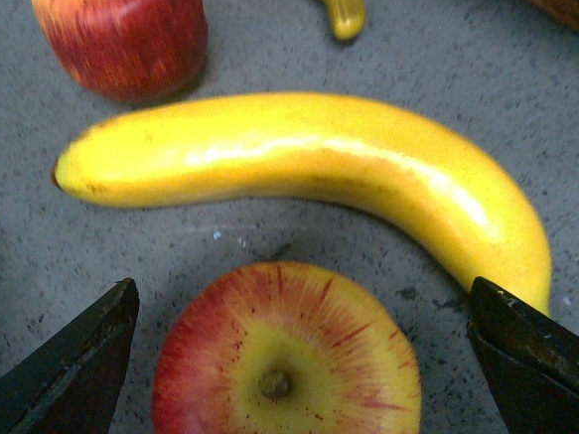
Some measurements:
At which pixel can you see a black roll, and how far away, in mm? no black roll visible
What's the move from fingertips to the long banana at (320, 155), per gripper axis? right: 12 mm; up: 14 mm; forward: 50 mm
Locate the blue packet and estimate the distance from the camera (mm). blue packet not visible
